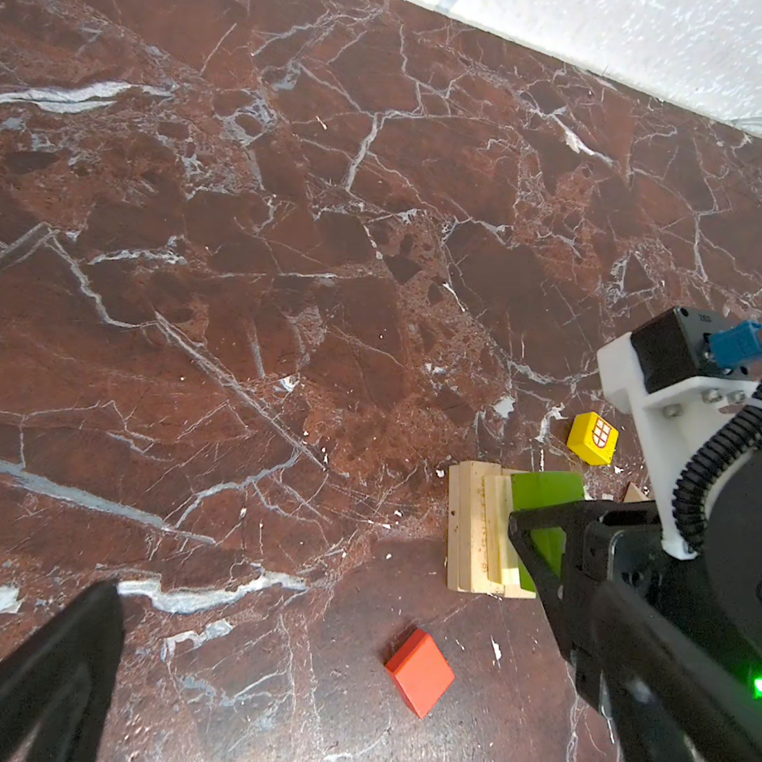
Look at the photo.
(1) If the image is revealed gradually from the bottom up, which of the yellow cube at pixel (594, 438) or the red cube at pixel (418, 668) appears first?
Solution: the red cube
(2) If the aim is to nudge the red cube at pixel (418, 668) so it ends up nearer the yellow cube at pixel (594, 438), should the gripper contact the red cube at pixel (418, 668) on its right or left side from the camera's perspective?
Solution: left
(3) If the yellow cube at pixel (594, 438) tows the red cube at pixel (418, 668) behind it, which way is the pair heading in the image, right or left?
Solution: right
